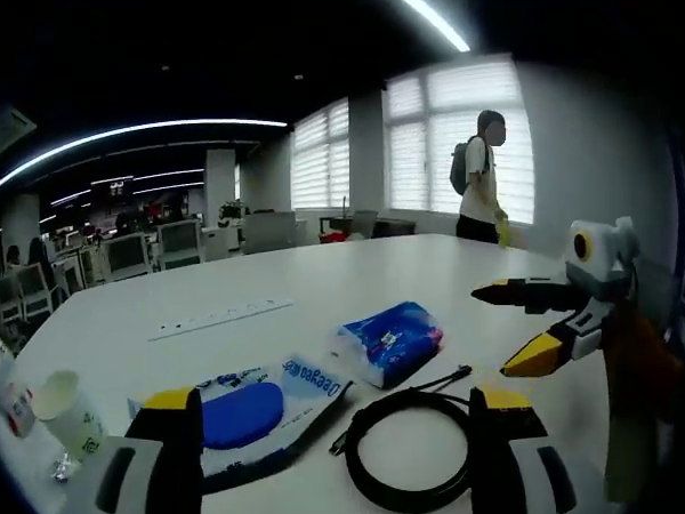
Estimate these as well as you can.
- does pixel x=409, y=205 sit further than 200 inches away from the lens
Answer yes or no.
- No.
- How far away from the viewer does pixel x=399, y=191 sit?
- The camera is 2.708 metres from pixel x=399, y=191.
